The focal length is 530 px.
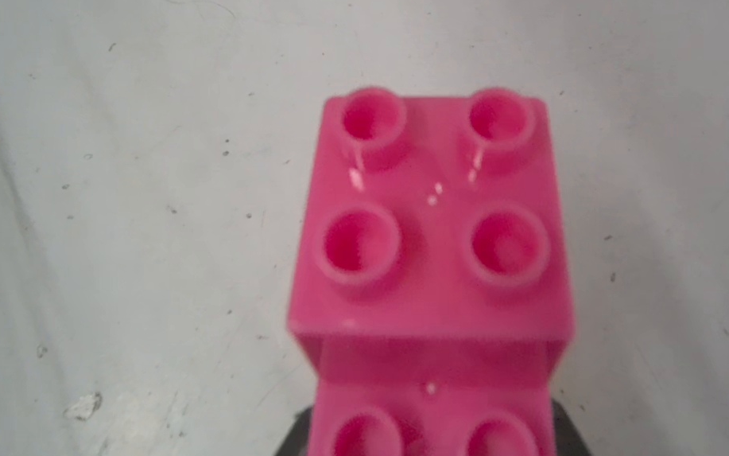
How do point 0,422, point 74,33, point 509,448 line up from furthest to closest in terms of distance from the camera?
point 74,33
point 0,422
point 509,448

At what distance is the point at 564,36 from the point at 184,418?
0.154m

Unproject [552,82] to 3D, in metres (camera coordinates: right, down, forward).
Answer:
(0.062, -0.045, 0.166)

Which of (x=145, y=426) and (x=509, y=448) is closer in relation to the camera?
(x=509, y=448)

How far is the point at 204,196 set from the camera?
0.540ft

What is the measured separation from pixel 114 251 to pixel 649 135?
0.158 m

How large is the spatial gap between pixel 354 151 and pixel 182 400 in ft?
0.310

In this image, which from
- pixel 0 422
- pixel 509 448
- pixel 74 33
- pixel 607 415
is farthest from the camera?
pixel 74 33

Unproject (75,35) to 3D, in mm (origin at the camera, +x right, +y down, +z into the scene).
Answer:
(-106, -68, 204)

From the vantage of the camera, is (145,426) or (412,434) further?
(145,426)

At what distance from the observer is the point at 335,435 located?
0.068 meters

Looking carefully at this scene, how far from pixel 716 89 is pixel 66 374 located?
7.82 inches

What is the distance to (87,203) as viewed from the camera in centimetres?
17.0

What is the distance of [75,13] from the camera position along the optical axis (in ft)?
0.688

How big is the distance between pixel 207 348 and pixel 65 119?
9.4 cm

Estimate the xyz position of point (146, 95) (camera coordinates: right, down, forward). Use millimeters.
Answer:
(-73, -43, 186)

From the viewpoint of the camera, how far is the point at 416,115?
73 millimetres

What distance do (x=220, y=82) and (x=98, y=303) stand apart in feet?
0.239

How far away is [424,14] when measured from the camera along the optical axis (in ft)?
0.612

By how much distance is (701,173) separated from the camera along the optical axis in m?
0.145

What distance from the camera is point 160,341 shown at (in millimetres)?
148

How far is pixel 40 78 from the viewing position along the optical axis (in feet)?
0.643
